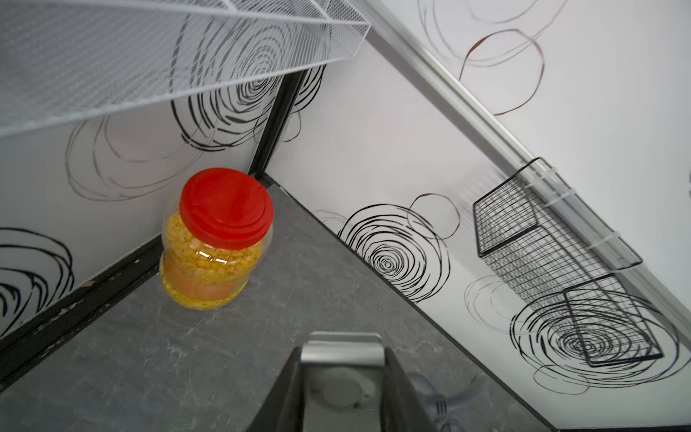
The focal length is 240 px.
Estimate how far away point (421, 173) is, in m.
0.536
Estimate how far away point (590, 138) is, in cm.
39.1
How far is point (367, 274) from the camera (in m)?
0.651
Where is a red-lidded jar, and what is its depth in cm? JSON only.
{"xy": [217, 234], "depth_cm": 27.8}
